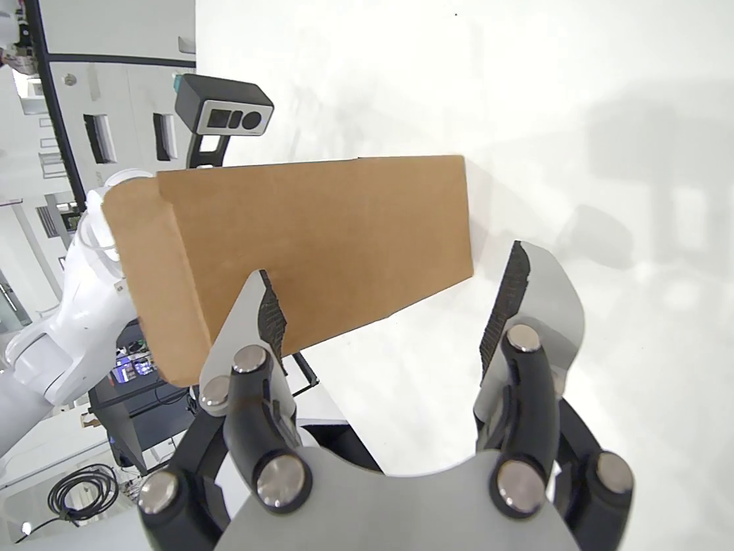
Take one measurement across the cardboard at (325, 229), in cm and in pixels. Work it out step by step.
Real size ≈ 17.5 cm
Endpoints: (131, 291), (465, 186)
Apparent size = sqrt((465 - 131)^2 + (291 - 186)^2) = 350 px
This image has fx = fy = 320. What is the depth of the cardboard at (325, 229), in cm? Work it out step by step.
Distance from the camera = focal length * real size / apparent size = 320 * 17.5 / 350 = 16.0 cm
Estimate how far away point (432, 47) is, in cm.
19.8
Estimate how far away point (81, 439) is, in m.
3.997
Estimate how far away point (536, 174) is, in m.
0.173
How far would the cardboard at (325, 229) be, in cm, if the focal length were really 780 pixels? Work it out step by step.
Distance from the camera = focal length * real size / apparent size = 780 * 17.5 / 350 = 39.0 cm
